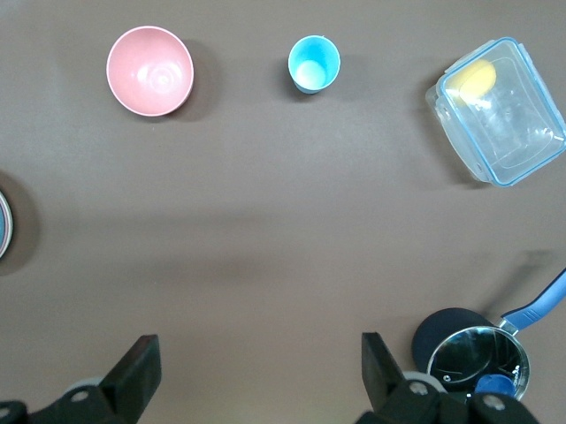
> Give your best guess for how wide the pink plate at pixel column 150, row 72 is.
The pink plate at pixel column 150, row 72: about 13.3 cm.
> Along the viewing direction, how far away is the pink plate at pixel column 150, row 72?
The camera is 56.2 cm from the pink plate at pixel column 150, row 72.
